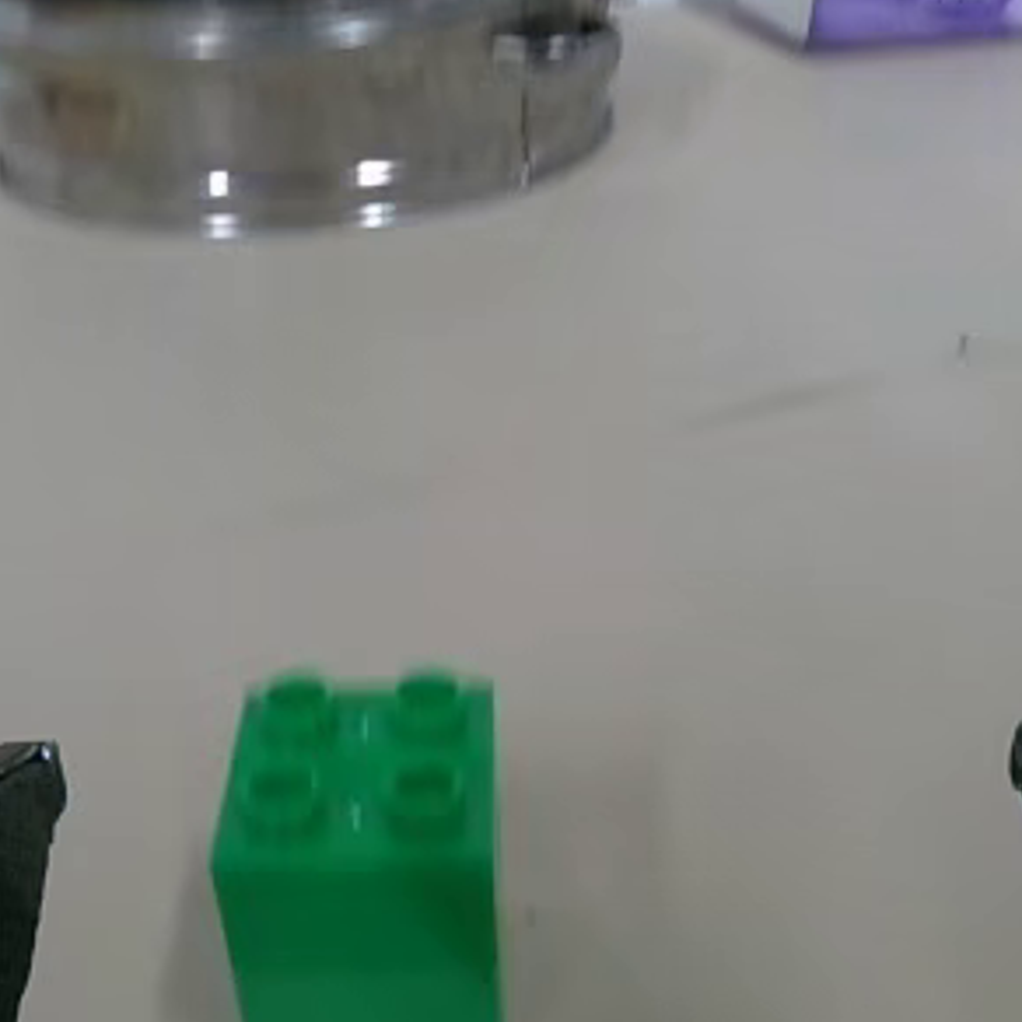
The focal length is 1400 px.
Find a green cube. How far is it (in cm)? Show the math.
Pixel: (358, 810)
Edges: (215, 880), (494, 871)
Size in pixels = √((494 − 215)² + (880 − 871)²) = 279 px
True size ≈ 3.1 cm
Depth = focal length × true size / size in pixels = 1400 × 3.1 / 279 = 15.6 cm
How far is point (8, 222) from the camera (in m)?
0.462
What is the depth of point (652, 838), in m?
0.202
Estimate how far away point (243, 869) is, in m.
0.155
